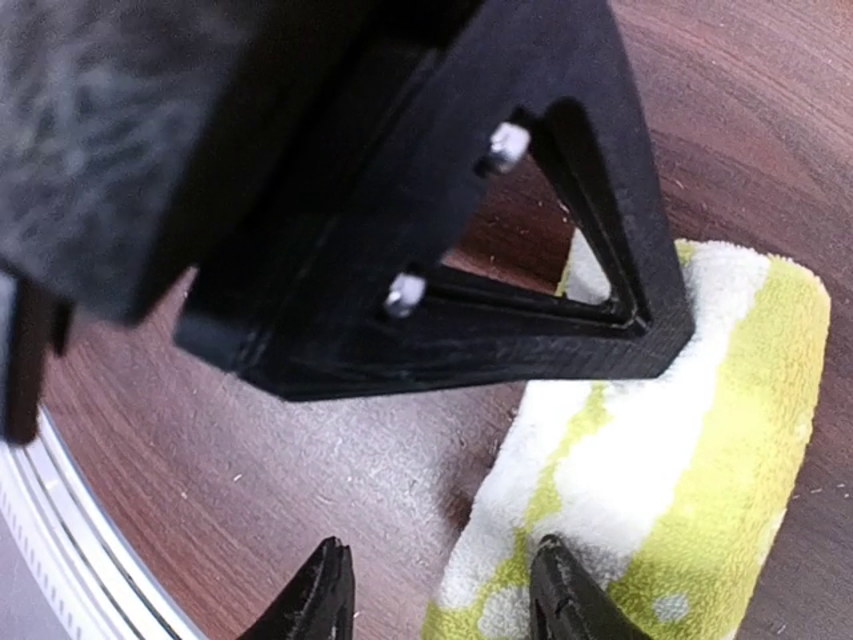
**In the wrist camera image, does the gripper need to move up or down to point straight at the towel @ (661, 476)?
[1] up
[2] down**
1

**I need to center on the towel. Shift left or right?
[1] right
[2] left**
1

